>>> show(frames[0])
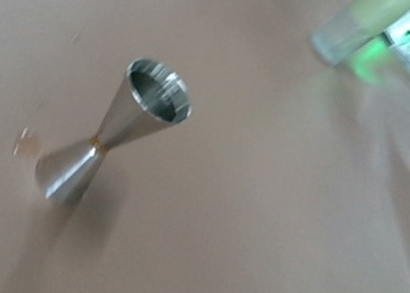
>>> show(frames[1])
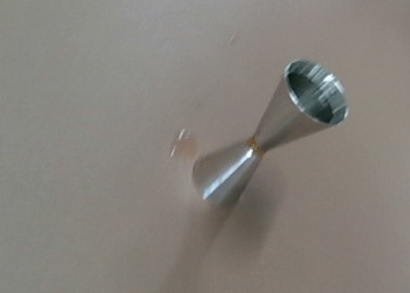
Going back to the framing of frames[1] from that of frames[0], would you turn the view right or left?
left
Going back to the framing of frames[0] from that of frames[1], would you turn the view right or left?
right
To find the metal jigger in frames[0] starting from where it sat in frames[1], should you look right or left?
left
